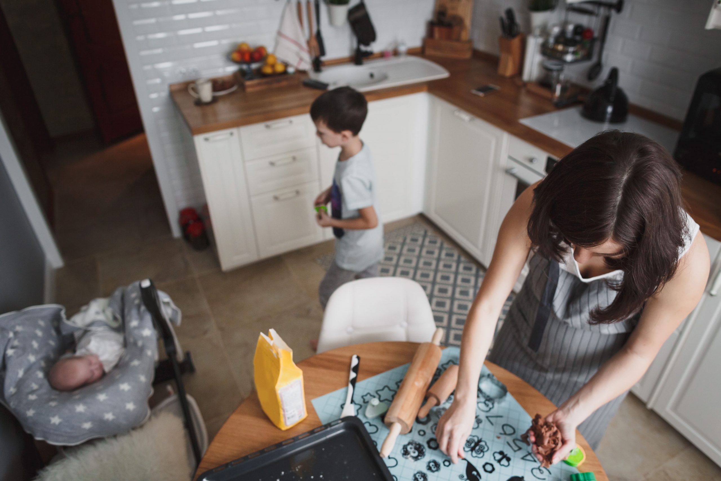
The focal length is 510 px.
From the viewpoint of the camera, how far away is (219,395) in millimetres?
2205

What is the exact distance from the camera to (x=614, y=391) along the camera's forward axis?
47.1 inches

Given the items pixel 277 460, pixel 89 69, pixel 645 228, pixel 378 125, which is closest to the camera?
pixel 645 228

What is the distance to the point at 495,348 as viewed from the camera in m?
1.58

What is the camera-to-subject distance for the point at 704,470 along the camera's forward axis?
1.89m

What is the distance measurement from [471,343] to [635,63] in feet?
6.23

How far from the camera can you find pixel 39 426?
1.55 meters

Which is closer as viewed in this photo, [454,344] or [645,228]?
[645,228]

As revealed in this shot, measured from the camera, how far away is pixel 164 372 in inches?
81.4

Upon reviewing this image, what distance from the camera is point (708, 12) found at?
203cm

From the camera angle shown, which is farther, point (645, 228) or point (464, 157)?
point (464, 157)

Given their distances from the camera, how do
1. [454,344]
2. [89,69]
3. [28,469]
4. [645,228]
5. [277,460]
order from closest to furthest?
[645,228]
[277,460]
[28,469]
[454,344]
[89,69]

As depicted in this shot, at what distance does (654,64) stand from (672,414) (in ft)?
5.00

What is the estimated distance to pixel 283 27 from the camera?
9.28ft

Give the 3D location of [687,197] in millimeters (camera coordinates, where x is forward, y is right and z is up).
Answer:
(1795, 1160, 153)

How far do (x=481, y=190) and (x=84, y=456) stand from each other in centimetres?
206

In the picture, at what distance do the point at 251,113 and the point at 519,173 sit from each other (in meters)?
1.32

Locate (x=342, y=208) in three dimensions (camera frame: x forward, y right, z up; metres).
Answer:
(1.95, -0.07, 0.12)

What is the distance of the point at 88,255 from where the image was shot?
3131 millimetres

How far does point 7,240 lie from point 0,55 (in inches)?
81.9

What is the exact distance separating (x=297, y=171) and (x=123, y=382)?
4.62 feet

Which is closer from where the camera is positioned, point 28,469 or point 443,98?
point 28,469

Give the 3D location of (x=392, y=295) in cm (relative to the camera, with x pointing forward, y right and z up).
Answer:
(165, 10, -18)
